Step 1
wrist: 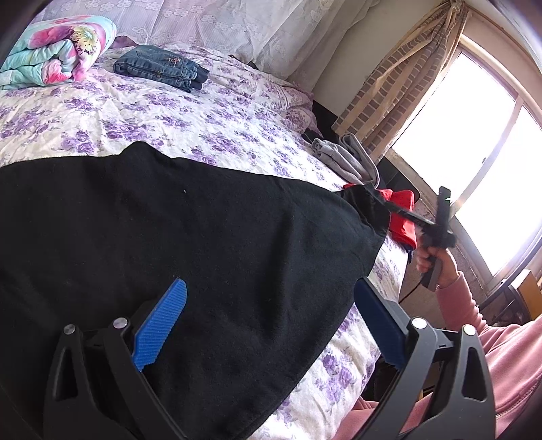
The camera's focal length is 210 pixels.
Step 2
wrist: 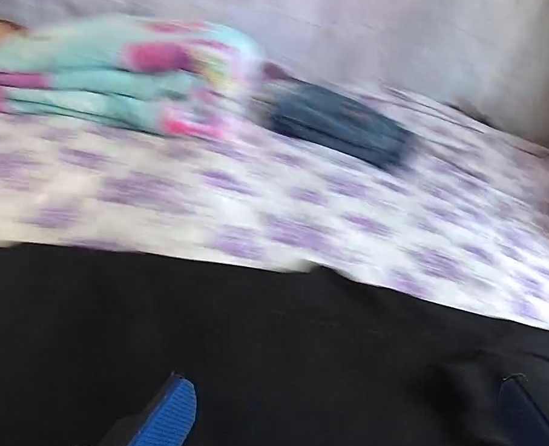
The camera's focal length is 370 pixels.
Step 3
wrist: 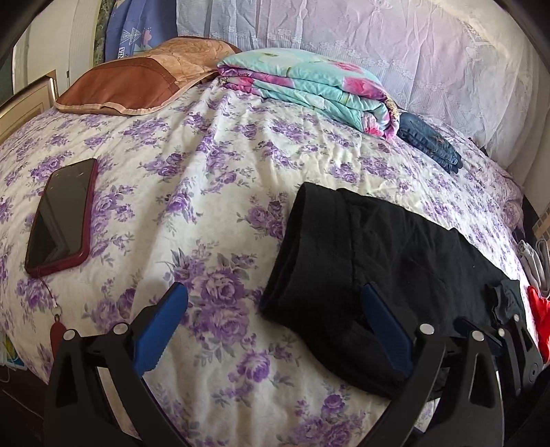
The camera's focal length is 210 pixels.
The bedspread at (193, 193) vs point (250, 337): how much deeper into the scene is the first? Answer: The bedspread at (193, 193) is 5.8 cm farther back.
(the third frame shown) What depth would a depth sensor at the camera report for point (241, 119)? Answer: Somewhere near 29.8 cm.
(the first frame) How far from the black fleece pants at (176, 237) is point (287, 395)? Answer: About 13.5 cm, straight-line.
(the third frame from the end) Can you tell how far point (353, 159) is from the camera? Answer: That's 64.8 cm.
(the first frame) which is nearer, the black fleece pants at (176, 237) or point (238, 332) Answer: Point (238, 332), it seems.
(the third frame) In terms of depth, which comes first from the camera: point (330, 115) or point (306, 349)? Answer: The nearer one is point (306, 349).
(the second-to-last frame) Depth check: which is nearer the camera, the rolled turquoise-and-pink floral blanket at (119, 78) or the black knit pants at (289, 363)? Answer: The black knit pants, it seems.
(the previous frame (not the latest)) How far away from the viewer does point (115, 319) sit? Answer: That's 17.5 cm.
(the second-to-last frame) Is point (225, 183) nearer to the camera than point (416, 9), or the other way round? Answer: That would be point (225, 183).
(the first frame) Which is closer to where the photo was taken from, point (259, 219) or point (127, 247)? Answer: Point (127, 247), by the look of it.
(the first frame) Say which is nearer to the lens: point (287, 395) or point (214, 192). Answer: Point (287, 395) is nearer the lens.
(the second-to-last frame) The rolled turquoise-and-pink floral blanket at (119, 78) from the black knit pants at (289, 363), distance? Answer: Somewhere around 41.2 cm.
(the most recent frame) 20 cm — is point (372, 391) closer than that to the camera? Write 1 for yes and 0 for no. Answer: 1
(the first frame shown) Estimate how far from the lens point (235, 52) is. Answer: It's roughly 61.2 cm from the lens.
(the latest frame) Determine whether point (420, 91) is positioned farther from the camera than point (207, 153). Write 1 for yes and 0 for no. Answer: 1
